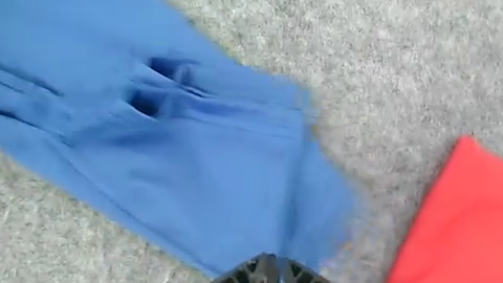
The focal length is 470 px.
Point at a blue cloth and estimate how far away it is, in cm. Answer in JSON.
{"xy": [95, 86], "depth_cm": 25.0}
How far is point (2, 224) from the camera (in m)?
0.24
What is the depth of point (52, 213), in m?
0.25
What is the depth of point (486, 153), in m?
0.30
